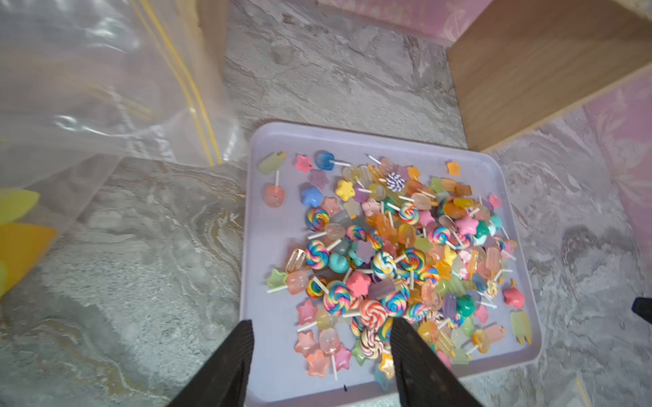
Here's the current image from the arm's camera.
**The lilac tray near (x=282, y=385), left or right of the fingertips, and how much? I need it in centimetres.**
Left 3.7 centimetres.

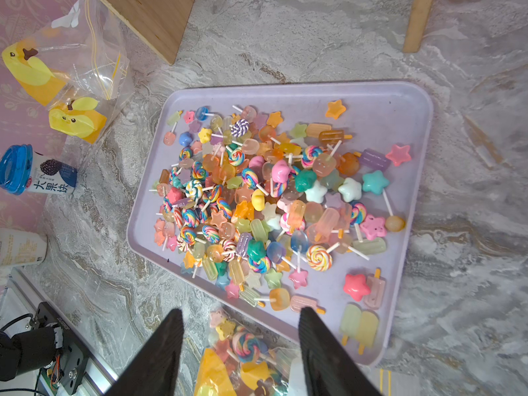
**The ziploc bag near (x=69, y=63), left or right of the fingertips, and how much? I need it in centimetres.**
Left 27.2 centimetres.

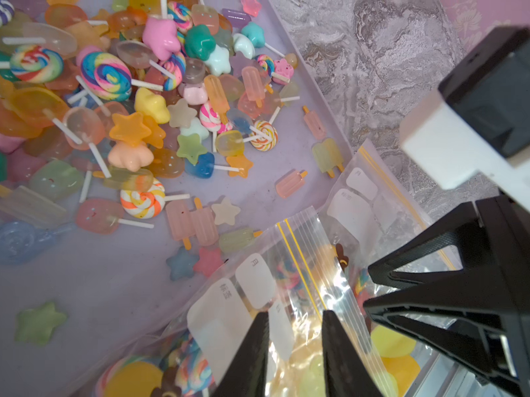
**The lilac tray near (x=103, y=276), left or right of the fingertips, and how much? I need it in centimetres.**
Left 12.4 centimetres.

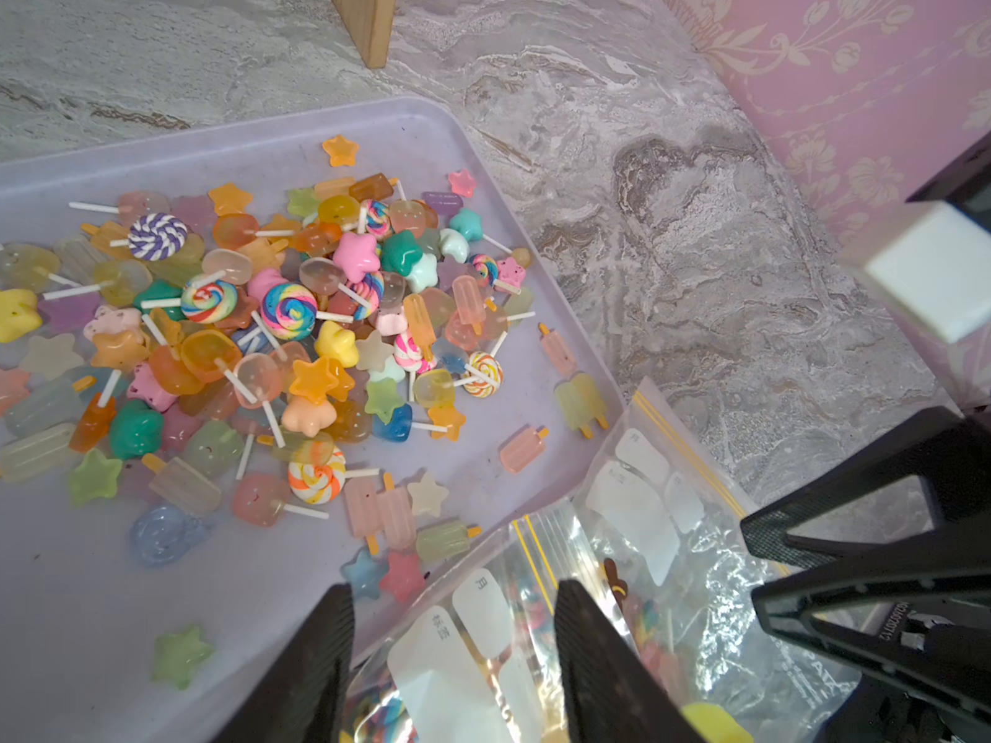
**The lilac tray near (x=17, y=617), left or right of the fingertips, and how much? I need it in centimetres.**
Left 16.9 centimetres.

